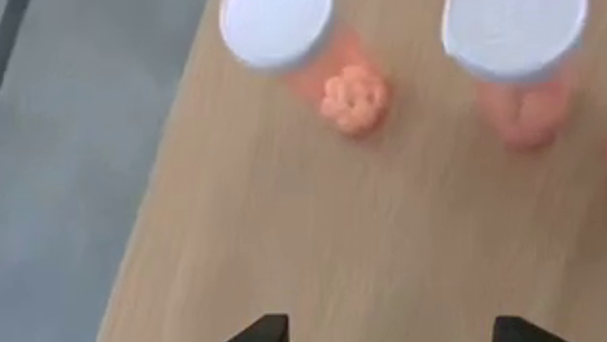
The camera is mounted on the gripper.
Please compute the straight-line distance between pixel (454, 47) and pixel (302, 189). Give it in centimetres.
~8.4 cm
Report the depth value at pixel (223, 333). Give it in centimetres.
Looks like 19.2 cm.
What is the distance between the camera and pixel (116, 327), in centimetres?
It's roughly 20.8 cm from the lens.
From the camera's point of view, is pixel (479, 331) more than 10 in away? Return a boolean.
false
